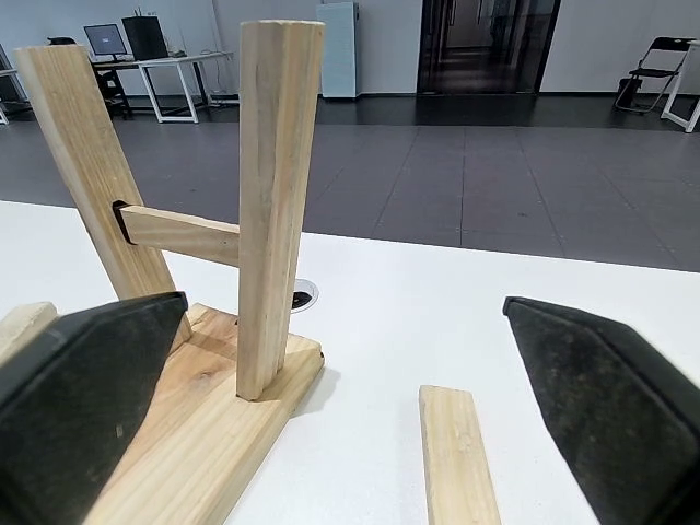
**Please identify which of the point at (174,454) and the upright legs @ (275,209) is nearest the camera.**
the upright legs @ (275,209)

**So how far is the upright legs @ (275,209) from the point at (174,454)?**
16.8 cm

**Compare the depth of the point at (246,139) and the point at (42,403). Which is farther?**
the point at (246,139)

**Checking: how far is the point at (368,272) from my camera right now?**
38.6 cm

